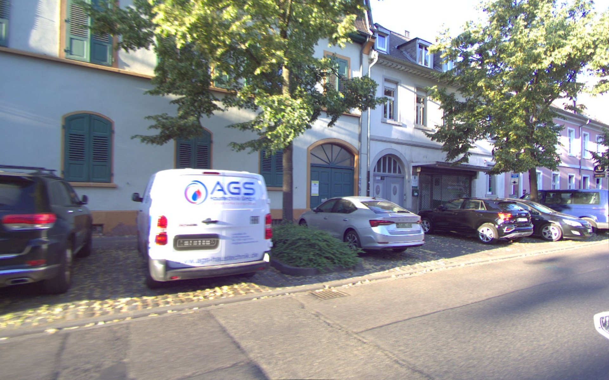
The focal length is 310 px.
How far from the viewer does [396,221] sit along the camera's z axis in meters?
7.39

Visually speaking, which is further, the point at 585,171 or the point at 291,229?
the point at 585,171

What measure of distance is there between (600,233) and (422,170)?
8209 mm

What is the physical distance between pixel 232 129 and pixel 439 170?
492 inches

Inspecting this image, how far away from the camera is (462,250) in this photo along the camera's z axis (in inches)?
340

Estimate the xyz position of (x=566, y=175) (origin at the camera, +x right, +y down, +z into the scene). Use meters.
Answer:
(23.03, -1.44, 27.75)

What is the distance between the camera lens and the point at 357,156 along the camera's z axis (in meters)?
15.2

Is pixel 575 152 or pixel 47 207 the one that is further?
pixel 575 152

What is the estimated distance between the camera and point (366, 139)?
1553cm

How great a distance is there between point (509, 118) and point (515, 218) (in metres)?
5.04

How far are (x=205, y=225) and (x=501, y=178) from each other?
23.1 metres

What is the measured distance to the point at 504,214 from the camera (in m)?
10.2

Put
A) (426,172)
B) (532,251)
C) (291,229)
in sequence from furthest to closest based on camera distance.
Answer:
(426,172)
(532,251)
(291,229)

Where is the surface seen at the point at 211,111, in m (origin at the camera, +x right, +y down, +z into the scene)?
(-2.90, -2.37, 9.51)

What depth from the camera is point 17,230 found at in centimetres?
384

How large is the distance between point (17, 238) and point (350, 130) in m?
13.0

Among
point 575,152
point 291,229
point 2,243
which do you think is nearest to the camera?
point 2,243

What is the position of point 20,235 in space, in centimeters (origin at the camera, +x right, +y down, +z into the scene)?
(-355, 52, 388)

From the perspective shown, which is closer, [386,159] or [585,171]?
[386,159]

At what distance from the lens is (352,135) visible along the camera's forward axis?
15.1 metres

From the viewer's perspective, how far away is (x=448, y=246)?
9.10m

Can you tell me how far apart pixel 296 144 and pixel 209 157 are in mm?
3768

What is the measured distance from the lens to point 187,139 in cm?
1124
